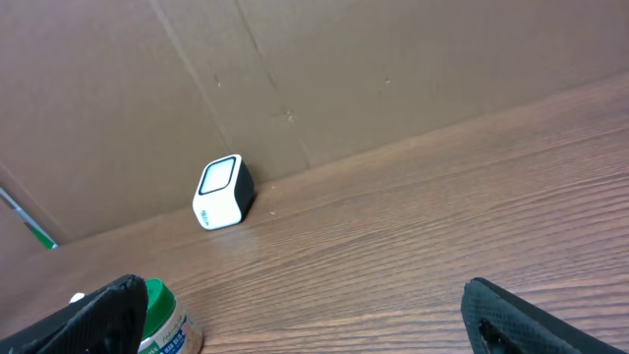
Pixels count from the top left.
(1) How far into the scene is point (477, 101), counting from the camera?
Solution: 551 millimeters.
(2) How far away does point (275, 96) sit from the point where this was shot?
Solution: 605 millimeters.
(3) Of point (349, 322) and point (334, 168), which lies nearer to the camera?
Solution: Point (349, 322).
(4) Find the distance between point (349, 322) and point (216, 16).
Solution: 524 millimeters.
